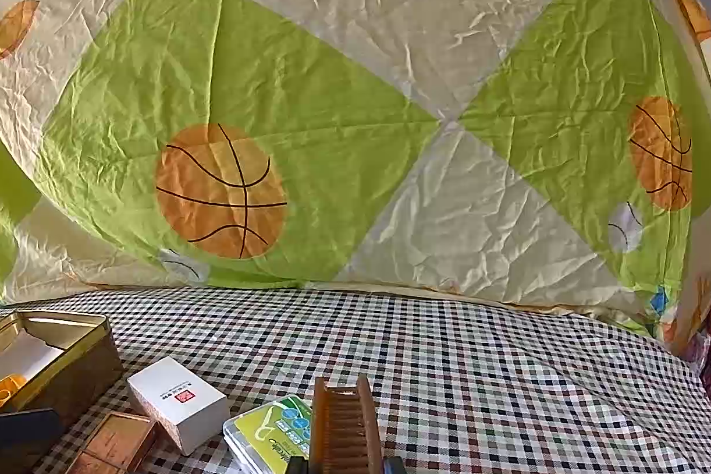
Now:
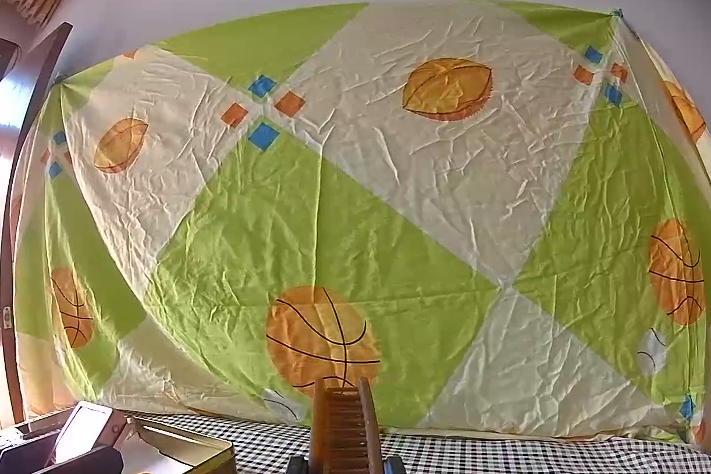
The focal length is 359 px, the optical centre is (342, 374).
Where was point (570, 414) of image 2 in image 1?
[523, 279]
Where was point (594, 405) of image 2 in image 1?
[553, 273]
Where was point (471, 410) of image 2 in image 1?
[401, 262]
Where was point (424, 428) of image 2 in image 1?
[344, 282]
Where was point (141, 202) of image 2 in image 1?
[27, 78]
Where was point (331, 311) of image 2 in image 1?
[229, 150]
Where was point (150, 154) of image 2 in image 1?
[39, 27]
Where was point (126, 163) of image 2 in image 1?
[15, 44]
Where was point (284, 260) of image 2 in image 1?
[174, 101]
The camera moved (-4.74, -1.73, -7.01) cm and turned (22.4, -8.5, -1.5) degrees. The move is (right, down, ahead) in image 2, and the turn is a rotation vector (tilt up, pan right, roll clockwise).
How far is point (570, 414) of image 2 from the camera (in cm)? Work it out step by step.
Same point in image 1: (523, 279)
Lens distortion: too large to triangulate
Depth by eye ≈ 41.3 cm
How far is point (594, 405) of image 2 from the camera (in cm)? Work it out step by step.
Same point in image 1: (553, 273)
Lens distortion: too large to triangulate
Depth by eye ≈ 40.2 cm
